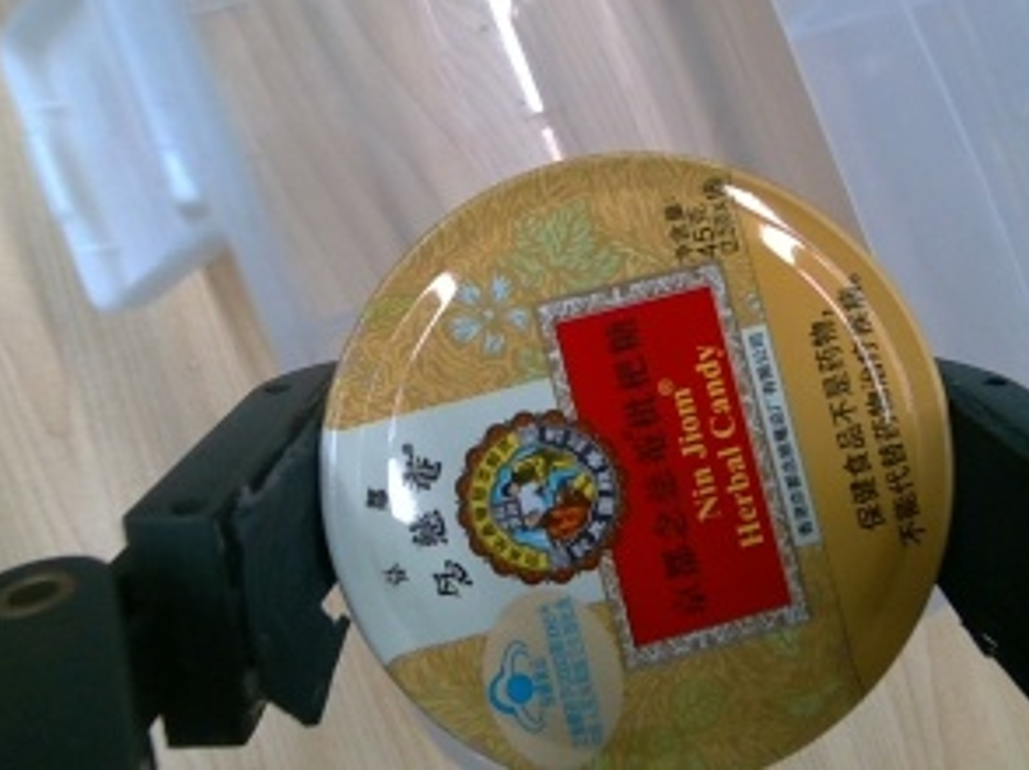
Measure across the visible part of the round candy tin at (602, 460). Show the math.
Real span ~ 6.4 cm
Edge pixels: (323, 460), (946, 460)
Apparent span = 946 - 323 = 623 px
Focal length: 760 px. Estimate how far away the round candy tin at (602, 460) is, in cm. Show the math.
Depth = focal length * real span / apparent span = 760 * 6.4 / 623 = 7.8 cm
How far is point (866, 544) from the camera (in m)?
0.079
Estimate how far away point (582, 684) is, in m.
0.077
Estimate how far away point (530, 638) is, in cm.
7.7
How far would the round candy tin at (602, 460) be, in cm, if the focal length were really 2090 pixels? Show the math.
Depth = focal length * real span / apparent span = 2090 * 6.4 / 623 = 21.5 cm
